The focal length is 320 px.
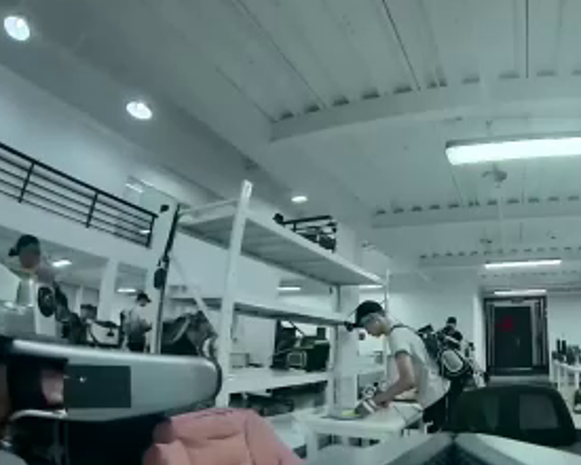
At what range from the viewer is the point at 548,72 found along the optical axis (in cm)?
149.8

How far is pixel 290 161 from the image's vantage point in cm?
317.9

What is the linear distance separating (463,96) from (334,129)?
0.97 meters

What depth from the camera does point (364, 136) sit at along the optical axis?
9.037ft

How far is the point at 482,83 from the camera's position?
167.2 centimetres

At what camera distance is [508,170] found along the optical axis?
259.3 cm

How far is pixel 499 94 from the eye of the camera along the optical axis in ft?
5.50

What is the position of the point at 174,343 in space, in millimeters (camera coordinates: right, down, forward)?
(-1495, 1292, 4103)

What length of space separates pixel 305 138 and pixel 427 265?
11.041 feet

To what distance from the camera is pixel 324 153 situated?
3.14 m

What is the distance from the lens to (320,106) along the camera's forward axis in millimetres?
2547

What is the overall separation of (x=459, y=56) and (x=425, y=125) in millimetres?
754

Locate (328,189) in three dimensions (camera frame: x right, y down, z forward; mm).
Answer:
(396, -475, 3592)

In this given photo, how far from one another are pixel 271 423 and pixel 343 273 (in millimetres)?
1414

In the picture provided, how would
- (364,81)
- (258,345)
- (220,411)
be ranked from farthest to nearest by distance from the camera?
(258,345) > (364,81) > (220,411)

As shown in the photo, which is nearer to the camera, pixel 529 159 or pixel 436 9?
pixel 436 9

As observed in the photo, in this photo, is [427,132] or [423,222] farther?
[423,222]

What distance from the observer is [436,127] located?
2391 mm

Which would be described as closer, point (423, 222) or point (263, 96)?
point (263, 96)

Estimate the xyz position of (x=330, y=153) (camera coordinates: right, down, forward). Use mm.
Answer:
(352, -760, 3133)

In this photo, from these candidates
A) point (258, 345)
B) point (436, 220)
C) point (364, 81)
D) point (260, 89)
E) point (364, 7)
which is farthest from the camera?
point (258, 345)

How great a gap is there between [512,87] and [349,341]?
9.292 feet

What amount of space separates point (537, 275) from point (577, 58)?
429.2cm
